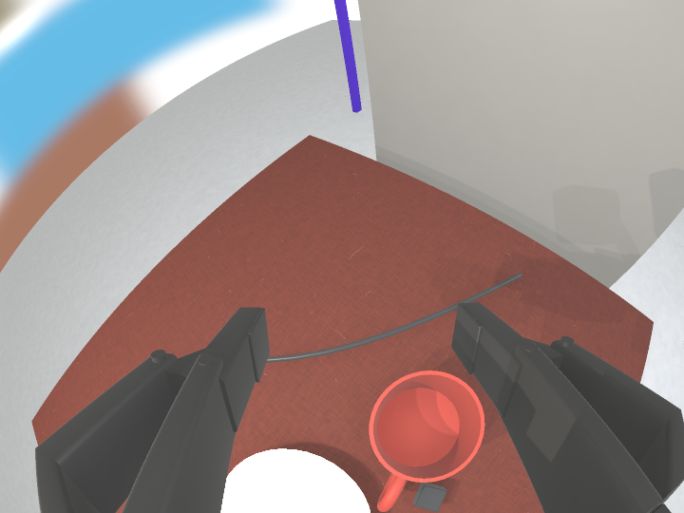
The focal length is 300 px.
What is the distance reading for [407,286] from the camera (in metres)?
0.324

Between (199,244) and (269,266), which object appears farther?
(199,244)

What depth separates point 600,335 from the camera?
245 mm

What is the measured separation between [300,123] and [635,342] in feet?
7.891

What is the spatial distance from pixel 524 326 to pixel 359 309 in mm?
184

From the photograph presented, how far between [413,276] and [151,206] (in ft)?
7.589

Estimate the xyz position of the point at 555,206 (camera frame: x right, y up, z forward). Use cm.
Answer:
(40.5, 9.5, 46.1)

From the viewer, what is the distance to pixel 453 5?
0.321 m

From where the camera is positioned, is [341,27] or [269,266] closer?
[269,266]

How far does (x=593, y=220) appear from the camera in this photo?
1.342 feet

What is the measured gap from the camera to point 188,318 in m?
0.341

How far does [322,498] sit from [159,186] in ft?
8.366

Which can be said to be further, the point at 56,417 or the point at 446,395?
the point at 56,417

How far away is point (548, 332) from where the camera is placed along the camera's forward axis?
26.4 centimetres

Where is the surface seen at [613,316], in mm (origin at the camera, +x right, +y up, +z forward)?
(329, -73, 251)

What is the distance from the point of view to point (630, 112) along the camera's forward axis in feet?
0.793

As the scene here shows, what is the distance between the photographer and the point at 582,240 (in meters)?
0.454
